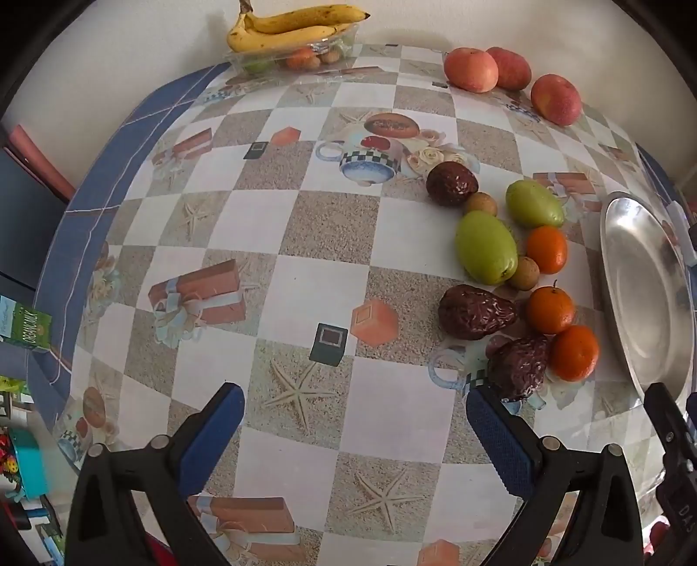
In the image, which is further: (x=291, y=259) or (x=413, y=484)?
(x=291, y=259)

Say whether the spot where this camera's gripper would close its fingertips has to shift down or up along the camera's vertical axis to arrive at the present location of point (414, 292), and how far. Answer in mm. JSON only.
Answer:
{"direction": "up", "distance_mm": 44}

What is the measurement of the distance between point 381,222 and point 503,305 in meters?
0.103

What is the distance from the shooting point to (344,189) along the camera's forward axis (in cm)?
20.0

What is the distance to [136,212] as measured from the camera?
216 mm

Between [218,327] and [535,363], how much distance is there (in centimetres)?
21.0

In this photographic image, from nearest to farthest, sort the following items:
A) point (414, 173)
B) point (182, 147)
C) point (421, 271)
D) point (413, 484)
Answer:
point (413, 484), point (421, 271), point (414, 173), point (182, 147)

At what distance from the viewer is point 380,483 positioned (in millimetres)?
141

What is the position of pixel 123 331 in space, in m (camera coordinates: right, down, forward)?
(-0.210, 0.023, 0.179)

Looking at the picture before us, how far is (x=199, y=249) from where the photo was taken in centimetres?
19.4

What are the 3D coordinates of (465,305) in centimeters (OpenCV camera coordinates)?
(6.3, 0.0, 14.2)

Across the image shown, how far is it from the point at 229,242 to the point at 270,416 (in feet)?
0.443

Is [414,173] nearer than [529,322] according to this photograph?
No

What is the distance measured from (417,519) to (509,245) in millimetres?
186

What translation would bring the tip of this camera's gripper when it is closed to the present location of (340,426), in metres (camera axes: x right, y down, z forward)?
(-0.007, 0.039, 0.023)

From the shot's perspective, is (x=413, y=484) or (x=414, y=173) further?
(x=414, y=173)

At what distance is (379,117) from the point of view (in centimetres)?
22.0

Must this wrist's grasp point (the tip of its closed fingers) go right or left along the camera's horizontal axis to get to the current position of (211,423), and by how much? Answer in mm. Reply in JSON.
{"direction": "left", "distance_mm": 49}

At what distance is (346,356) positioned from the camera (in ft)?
0.539

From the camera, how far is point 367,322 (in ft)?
0.556

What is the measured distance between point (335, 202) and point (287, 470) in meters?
0.196

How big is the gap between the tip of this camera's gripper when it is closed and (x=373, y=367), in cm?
3.4

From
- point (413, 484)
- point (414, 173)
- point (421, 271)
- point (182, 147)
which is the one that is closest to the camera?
point (413, 484)

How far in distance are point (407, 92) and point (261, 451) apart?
37.1cm

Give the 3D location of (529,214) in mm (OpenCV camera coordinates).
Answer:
(132, -69, 160)

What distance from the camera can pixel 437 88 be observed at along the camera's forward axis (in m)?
0.234

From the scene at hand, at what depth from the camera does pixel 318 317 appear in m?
0.172
